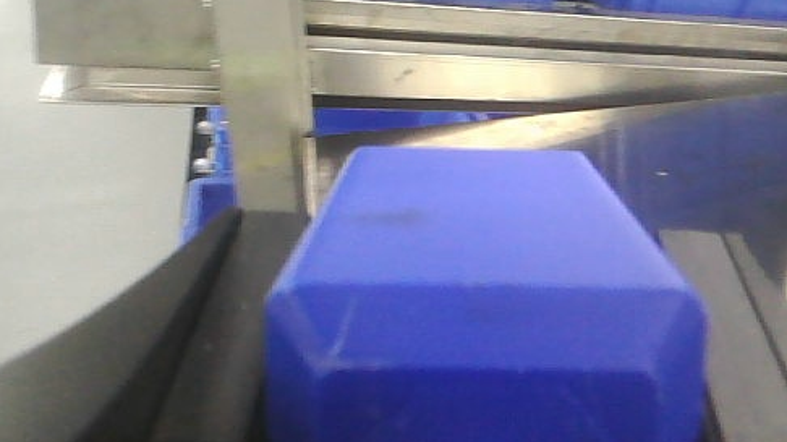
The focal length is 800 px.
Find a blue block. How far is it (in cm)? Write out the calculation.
Location: (484, 334)
Opposite edges: (268, 338), (703, 338)
Size in the image = 703 - 268 = 435 px
True size ≈ 4.1 cm
Depth = focal length * true size / size in the image = 800 * 4.1 / 435 = 7.5 cm
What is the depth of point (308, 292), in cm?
7.7
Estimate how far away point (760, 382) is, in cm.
8.3
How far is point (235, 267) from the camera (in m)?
0.10
